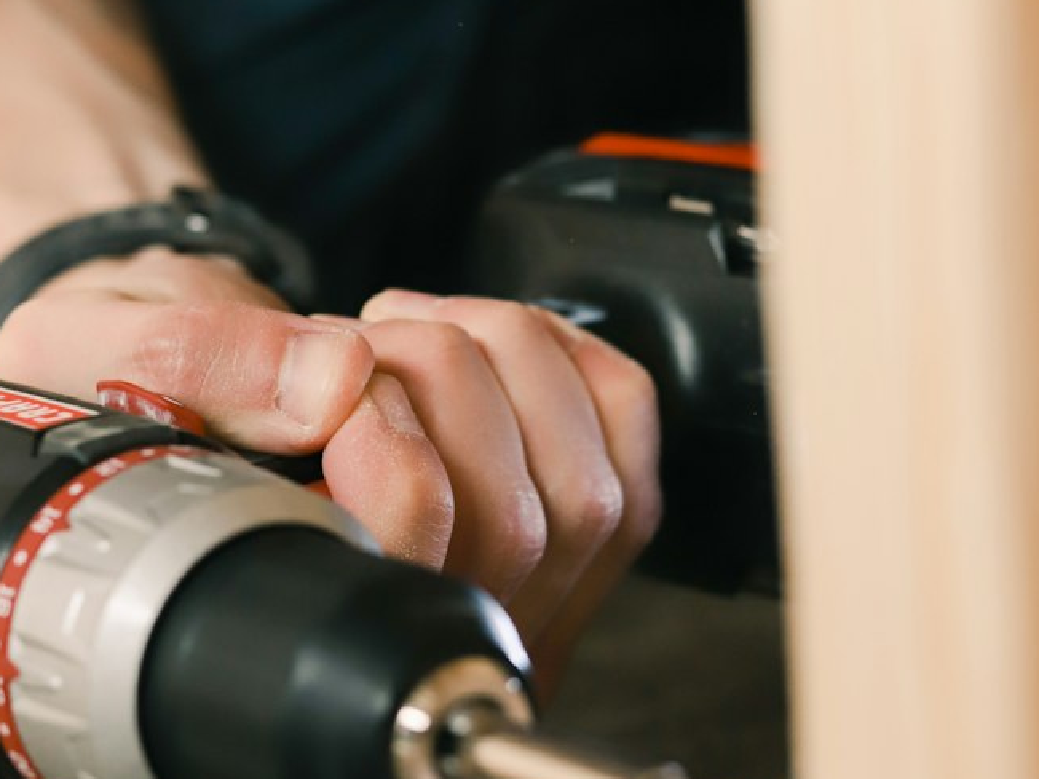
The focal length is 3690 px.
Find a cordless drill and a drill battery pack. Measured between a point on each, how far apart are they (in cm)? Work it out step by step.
Cordless drill: pixel (144, 618), depth ≈ 67.1 cm
Drill battery pack: pixel (663, 312), depth ≈ 85.5 cm
Gap across the image ≈ 12.5 cm
Depth gap = 85.5 - 67.1 = 18.4 cm
Total distance = sqrt(gap across the image^2 + depth gap^2) = sqrt(12.5^2 + 18.4^2) = 22.2 cm
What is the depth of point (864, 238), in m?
0.558
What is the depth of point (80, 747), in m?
0.683
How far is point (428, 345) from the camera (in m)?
0.780
